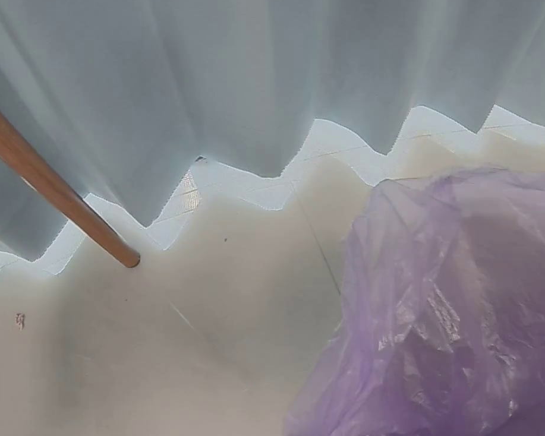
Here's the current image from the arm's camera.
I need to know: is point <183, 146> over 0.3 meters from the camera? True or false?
True.
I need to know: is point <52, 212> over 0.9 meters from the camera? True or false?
False.
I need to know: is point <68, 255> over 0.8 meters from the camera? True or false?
False.
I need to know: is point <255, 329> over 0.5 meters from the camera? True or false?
False.
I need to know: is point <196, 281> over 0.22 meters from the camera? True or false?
True.
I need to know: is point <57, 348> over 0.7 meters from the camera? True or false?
False.
